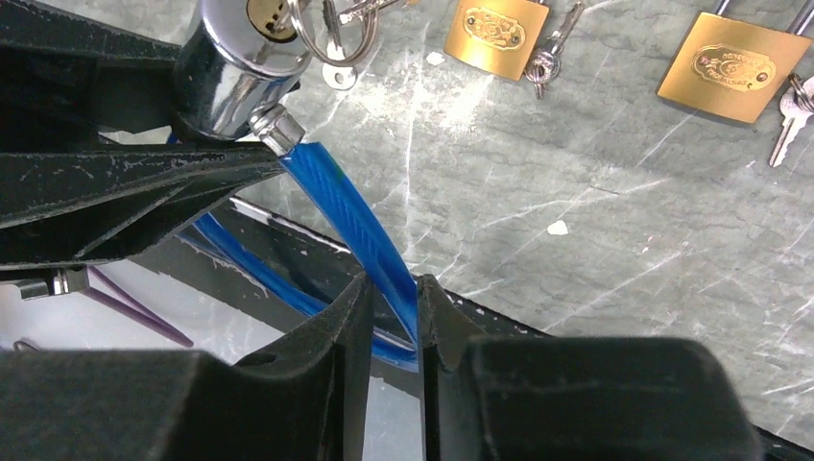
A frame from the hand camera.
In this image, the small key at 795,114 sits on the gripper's right.
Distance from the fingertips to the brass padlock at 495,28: 111 millimeters.
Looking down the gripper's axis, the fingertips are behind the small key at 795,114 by 55 millimeters.
